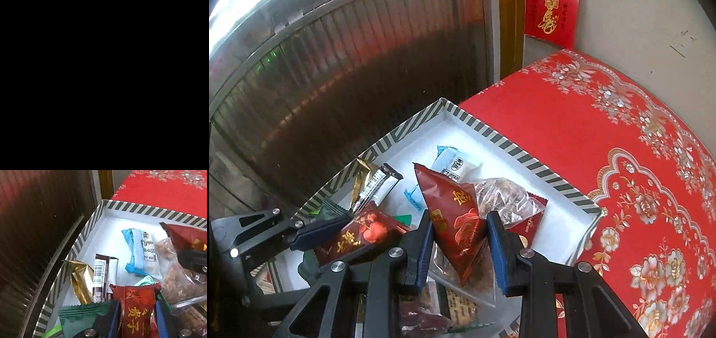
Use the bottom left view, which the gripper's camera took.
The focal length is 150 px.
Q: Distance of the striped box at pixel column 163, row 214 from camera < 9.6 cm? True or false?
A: False
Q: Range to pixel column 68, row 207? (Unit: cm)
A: Roughly 52.9 cm
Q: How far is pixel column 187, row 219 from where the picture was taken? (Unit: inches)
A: Roughly 7.9 in
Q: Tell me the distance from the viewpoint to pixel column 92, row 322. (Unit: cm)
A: Roughly 12.3 cm
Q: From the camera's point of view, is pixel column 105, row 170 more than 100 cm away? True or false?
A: False
